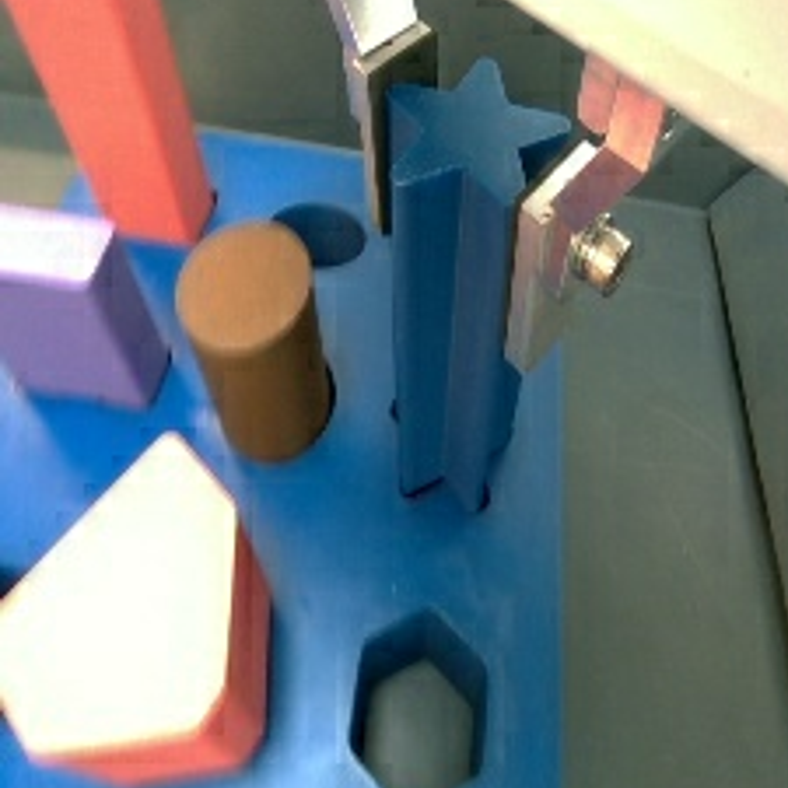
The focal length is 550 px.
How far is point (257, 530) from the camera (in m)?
0.184
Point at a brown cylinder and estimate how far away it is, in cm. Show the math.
Position in the image: (246, 309)
Edges: (198, 351), (316, 332)
Span in pixels = sqrt((316 - 198)^2 + (351 - 332)^2) = 120 px
Real span: about 3.4 cm
Distance = focal length * real span / span in pixels = 550 * 3.4 / 120 = 15.6 cm
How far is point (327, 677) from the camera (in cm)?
16.5
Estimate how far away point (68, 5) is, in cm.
17.5
